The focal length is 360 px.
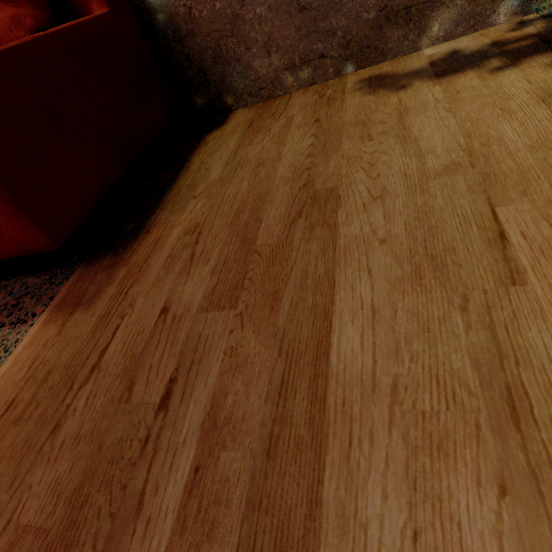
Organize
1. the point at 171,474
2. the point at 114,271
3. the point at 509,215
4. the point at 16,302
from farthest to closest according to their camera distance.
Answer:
the point at 16,302 > the point at 114,271 > the point at 509,215 > the point at 171,474

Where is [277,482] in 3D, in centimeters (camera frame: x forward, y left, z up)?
(50, 0, -27)

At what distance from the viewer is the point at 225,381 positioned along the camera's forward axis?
0.64 meters

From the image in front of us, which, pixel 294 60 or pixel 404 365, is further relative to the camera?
pixel 294 60

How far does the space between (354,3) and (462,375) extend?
1458 mm

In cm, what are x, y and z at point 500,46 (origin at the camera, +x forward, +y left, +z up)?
(123, -75, 78)

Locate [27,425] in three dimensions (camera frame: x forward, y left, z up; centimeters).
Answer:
(72, 50, -30)

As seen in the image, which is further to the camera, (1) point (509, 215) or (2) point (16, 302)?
(2) point (16, 302)

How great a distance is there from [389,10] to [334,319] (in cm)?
135

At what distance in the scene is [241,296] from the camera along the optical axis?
0.78 meters

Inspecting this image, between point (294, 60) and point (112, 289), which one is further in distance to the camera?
point (294, 60)

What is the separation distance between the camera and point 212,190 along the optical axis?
3.90 feet

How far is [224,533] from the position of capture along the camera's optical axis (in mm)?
479

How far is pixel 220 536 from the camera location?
1.57ft

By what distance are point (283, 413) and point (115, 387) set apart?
0.36m

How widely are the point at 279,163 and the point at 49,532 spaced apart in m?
1.03

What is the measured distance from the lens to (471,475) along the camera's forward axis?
0.44m

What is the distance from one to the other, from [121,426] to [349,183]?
75 cm

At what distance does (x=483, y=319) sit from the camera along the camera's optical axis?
57 cm

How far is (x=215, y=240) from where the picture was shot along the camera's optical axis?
0.97 metres

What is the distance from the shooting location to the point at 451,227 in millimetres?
721

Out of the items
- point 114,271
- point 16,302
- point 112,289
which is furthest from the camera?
point 16,302

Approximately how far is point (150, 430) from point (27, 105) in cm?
93
